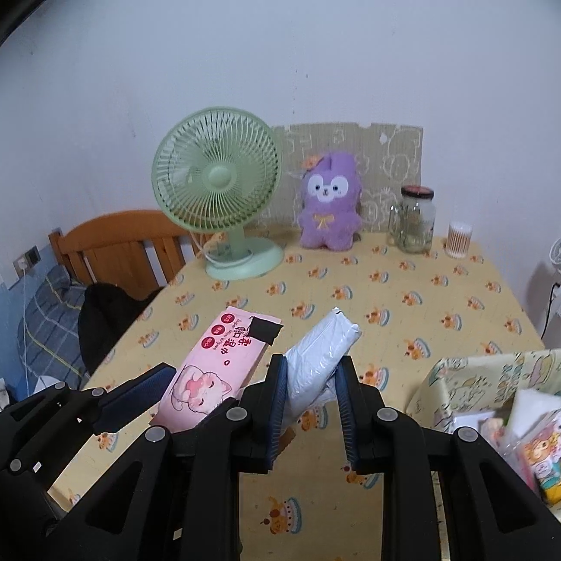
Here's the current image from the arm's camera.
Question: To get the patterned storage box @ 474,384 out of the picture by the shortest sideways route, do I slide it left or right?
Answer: right

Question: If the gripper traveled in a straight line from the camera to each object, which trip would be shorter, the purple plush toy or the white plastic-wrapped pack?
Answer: the white plastic-wrapped pack

